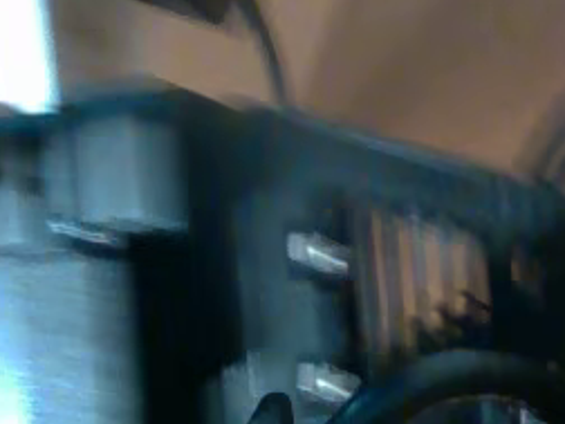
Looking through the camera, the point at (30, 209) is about 9.4 cm away.
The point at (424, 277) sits 11.7 cm from the camera.
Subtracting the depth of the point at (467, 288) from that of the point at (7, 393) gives -2.5 cm.
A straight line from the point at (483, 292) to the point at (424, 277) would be 1.1 cm long.
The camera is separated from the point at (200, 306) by 11.2 cm.
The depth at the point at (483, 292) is 12.0 cm.
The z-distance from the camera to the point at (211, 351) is 11.4 cm.
